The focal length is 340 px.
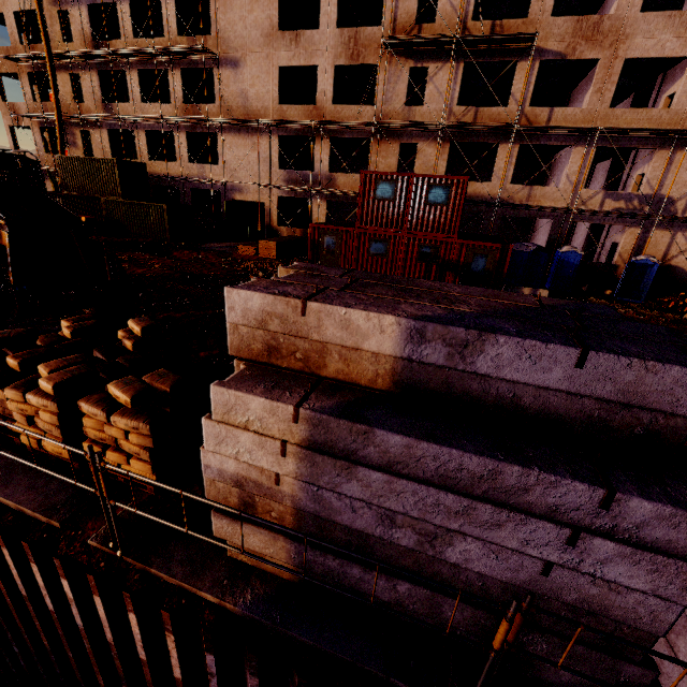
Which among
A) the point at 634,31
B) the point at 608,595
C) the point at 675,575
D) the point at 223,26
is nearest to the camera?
the point at 675,575

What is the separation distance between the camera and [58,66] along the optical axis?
92.5 feet

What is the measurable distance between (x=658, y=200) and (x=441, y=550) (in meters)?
25.4

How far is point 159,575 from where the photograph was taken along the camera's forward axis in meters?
3.74

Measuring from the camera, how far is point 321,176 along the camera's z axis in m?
24.6

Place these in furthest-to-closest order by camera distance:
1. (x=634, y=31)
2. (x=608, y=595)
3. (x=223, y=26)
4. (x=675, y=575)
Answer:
(x=223, y=26) → (x=634, y=31) → (x=608, y=595) → (x=675, y=575)

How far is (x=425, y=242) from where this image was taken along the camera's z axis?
1642 centimetres

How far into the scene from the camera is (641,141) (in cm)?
1864

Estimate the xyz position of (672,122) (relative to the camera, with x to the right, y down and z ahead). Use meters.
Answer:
(17.26, -11.57, 18.02)

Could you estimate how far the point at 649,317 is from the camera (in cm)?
1514

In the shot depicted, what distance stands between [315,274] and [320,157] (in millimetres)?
23072

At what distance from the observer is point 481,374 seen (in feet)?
9.57

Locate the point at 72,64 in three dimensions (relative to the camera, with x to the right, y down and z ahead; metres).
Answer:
(-21.92, -22.53, 27.78)

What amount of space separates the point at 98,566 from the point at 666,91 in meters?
31.5

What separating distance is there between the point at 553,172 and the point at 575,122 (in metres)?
6.67

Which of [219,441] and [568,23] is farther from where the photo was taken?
[568,23]

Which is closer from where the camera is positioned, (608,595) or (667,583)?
(667,583)

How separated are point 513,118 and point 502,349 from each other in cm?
2336

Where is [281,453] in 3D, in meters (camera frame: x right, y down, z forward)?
(-0.56, 0.99, 3.10)

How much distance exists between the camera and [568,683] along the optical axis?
9.82ft

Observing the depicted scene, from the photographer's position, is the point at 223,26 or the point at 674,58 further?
the point at 223,26

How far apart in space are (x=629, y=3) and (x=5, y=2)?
145ft

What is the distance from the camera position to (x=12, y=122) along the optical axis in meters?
29.5
